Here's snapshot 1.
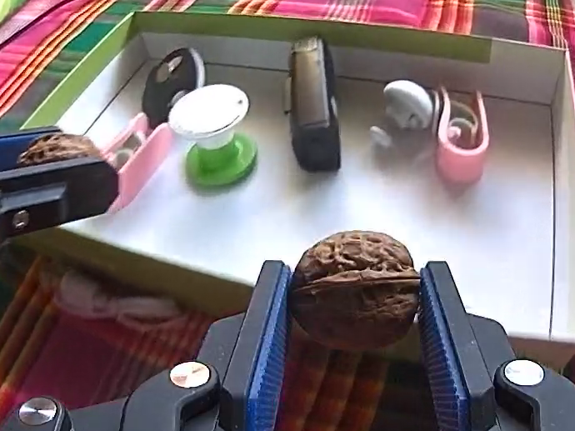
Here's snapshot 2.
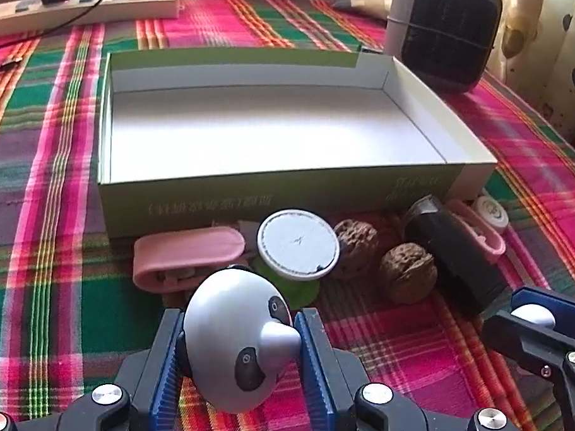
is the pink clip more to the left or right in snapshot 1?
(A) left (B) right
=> B
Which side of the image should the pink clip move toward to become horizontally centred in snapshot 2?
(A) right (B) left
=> A
